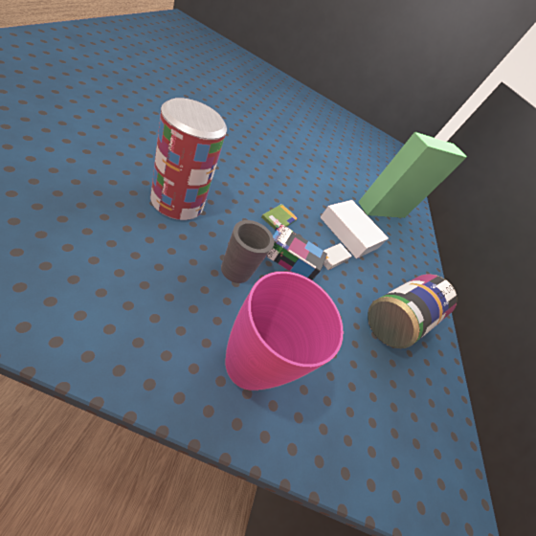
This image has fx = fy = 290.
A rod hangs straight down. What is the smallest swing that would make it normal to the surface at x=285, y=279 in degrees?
89 degrees
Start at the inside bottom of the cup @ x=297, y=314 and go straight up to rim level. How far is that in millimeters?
98 millimetres
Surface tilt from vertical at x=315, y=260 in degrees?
89 degrees
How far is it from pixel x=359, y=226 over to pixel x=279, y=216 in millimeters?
137 millimetres
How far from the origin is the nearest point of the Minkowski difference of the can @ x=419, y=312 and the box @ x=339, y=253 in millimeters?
75 millimetres
